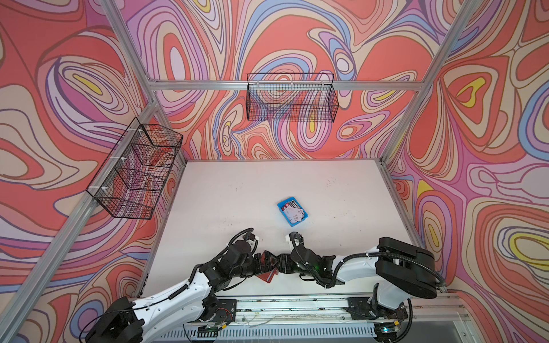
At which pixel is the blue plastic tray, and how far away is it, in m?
(280, 205), 1.007 m
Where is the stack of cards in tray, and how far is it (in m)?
(292, 205), 0.992 m
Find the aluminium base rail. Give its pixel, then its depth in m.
(268, 319), 0.734 m
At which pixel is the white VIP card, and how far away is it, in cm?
(295, 215), 95.5 cm
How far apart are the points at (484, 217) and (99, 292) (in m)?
1.243
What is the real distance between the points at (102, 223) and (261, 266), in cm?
53.7
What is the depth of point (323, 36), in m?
0.819
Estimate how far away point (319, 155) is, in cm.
126.9
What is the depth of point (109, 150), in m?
0.677
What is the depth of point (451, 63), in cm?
81.4
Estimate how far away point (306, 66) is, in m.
0.903
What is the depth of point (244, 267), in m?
0.687
